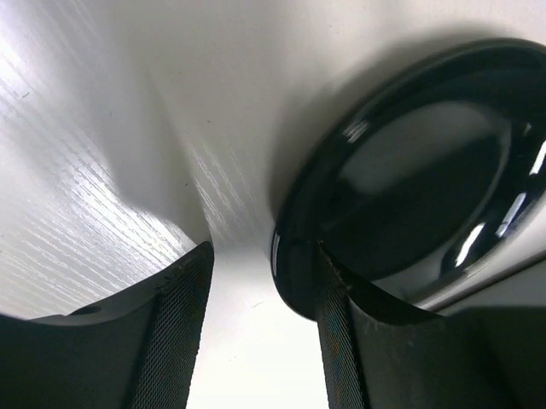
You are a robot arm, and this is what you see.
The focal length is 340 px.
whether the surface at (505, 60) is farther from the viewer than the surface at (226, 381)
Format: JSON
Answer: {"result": false}
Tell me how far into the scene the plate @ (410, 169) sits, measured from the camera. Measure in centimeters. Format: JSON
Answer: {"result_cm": 14.3}
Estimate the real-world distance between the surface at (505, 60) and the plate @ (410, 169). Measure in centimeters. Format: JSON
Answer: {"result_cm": 5.0}
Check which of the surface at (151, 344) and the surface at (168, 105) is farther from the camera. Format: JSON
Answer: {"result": "surface at (168, 105)"}
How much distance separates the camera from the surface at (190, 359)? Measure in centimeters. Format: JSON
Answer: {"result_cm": 11.0}
